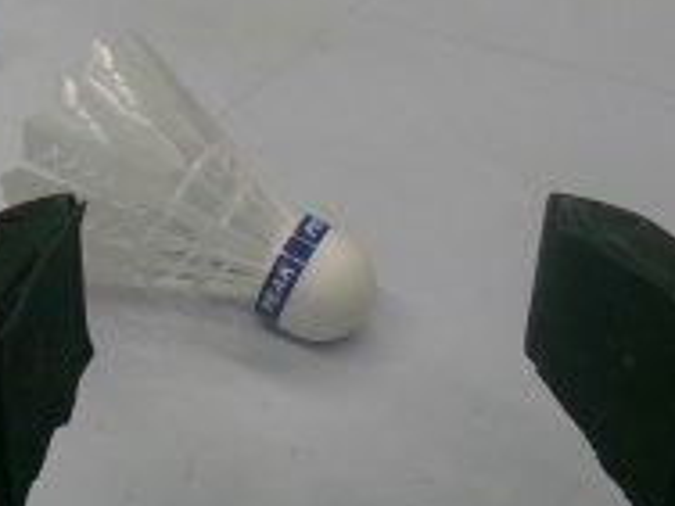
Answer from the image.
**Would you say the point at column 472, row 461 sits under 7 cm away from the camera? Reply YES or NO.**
NO.

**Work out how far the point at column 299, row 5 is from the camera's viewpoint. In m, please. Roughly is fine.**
0.31

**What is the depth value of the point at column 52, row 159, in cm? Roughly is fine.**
16

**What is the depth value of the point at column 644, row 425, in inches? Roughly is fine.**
3

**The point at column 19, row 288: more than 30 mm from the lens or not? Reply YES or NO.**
YES.

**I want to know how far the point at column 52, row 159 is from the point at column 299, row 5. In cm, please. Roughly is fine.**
18

